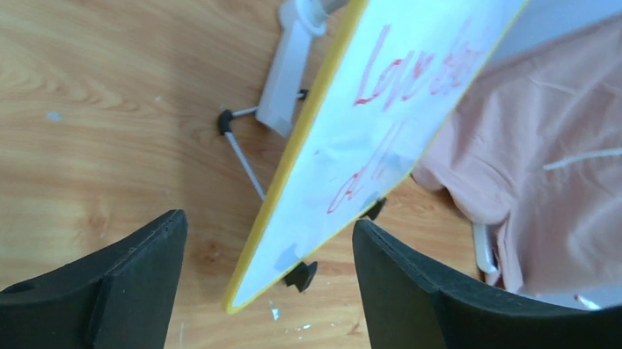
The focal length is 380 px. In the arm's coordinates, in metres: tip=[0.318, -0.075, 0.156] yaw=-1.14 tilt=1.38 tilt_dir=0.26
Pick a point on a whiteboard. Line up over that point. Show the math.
Whiteboard: pixel (432, 10)
Spot straight below the gripper: (122, 272)
Offset right in the image: about 0.059 m
Offset up in the image: about 0.115 m
Image right, in the arm's axes = (cos(yaw), sin(yaw)) = (cos(-1.14), sin(-1.14)) = (0.418, -0.909)
Image up, in the arm's axes = (-sin(yaw), cos(yaw)) = (0.909, 0.418)
Move = offset right * image right + offset up * image up = 0.059 * (0.418, -0.909) + 0.115 * (0.909, 0.418) = (0.129, -0.006) m
New position = tip + move = (0.318, -0.075) + (0.129, -0.006) = (0.447, -0.081) m
Length of the move = sqrt(0.129^2 + (-0.006)^2) = 0.129 m
Lined up to begin with (within 0.02 m)? 0.129 >= 0.02, so no
